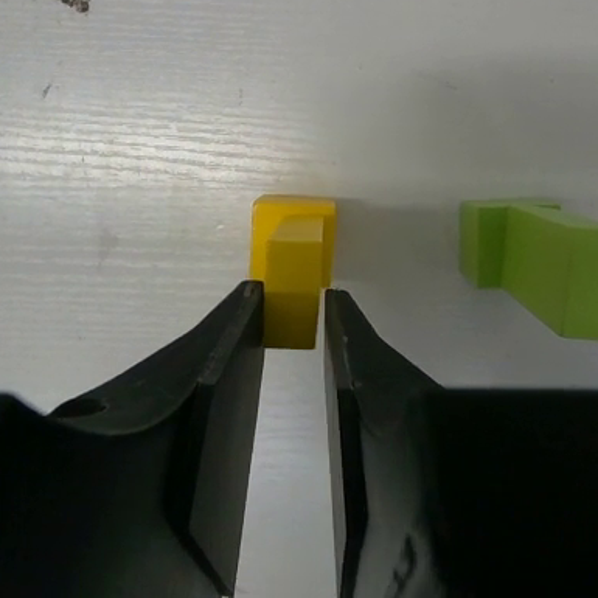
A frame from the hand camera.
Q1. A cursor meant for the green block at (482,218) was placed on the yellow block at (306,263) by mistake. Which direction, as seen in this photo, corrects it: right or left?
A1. right

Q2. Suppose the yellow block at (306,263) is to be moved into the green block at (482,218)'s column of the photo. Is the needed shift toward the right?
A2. yes

